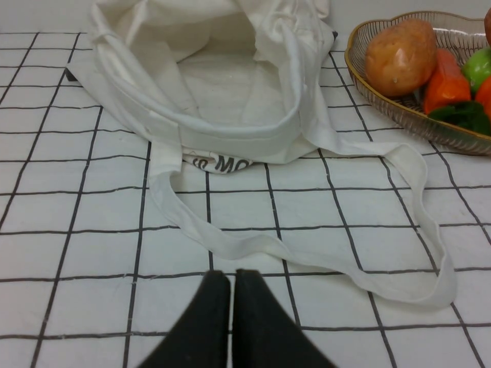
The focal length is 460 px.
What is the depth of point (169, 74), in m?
0.422
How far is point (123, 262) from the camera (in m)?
0.295
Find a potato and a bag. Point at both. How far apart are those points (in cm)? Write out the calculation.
Potato: at (402, 49), depth ~ 41.6 cm
Bag: at (199, 72), depth ~ 47.5 cm
Gap in the image plane ~ 18.5 cm
Depth gap = 47.5 - 41.6 = 5.9 cm
Straight-line distance = sqrt(gap in the image plane**2 + depth gap**2) = sqrt(18.5**2 + 5.9**2) = 19.4 cm
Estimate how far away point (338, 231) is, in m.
0.321
